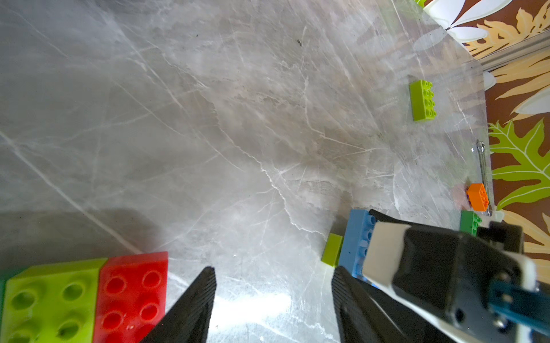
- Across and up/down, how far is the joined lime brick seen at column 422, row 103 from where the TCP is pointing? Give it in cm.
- 25.5 cm right; 3.4 cm up
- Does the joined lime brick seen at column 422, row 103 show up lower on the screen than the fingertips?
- no
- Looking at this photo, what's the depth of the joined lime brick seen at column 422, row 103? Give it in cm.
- 32.9 cm
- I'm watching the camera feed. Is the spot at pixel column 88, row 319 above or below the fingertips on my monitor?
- below
